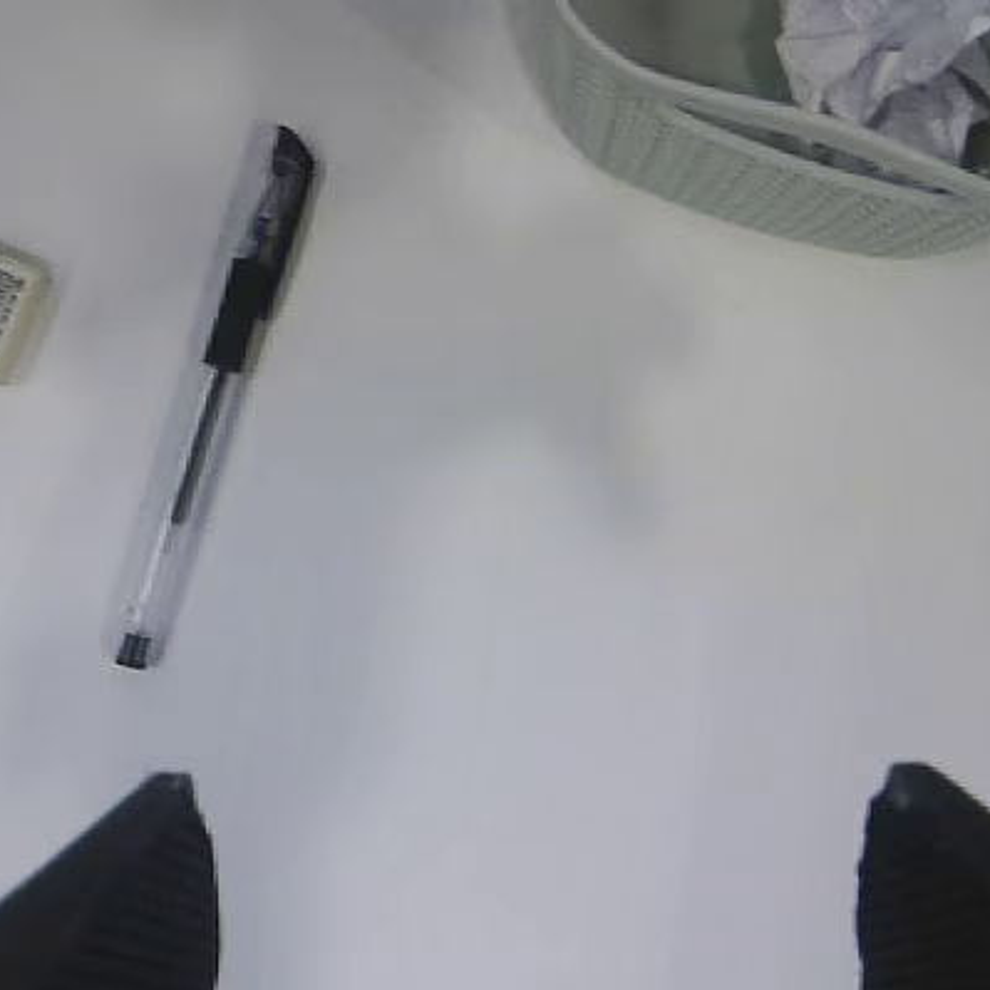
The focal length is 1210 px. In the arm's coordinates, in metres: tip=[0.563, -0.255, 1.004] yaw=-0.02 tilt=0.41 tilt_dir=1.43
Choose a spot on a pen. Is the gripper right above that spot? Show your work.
Pen: pixel (207, 398)
Going straight down, the gripper lands at: (472, 628)
Error right in the picture ≈ -0.071 m
Error up in the picture ≈ 0.063 m
Picture right, in the arm's axes = (cos(yaw), sin(yaw)) = (cos(-0.02), sin(-0.02)) = (1.000, -0.020)
Picture up, in the arm's axes = (-sin(yaw), cos(yaw)) = (0.020, 1.000)
Move = error right × picture right + error up × picture up = -0.071 × (1.000, -0.020) + 0.063 × (0.020, 1.000) = (-0.070, 0.064) m
New position = tip + move = (0.563, -0.255) + (-0.070, 0.064) = (0.493, -0.191) m
Length of the move = √((-0.070)² + 0.064²) = 0.095 m
Lined up (within 0.02 m)? 0.095 ≥ 0.02, so no
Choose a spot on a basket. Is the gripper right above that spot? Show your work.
Basket: pixel (735, 147)
Going straight down, the gripper lands at: (472, 628)
Error right in the picture ≈ 0.056 m
Error up in the picture ≈ 0.111 m
Picture right, in the arm's axes = (cos(yaw), sin(yaw)) = (cos(-0.02), sin(-0.02)) = (1.000, -0.020)
Picture up, in the arm's axes = (-sin(yaw), cos(yaw)) = (0.020, 1.000)
Move = error right × picture right + error up × picture up = 0.056 × (1.000, -0.020) + 0.111 × (0.020, 1.000) = (0.058, 0.110) m
New position = tip + move = (0.563, -0.255) + (0.058, 0.110) = (0.621, -0.145) m
Length of the move = √(0.058² + 0.110²) = 0.124 m
Lined up (within 0.02 m)? 0.124 ≥ 0.02, so no
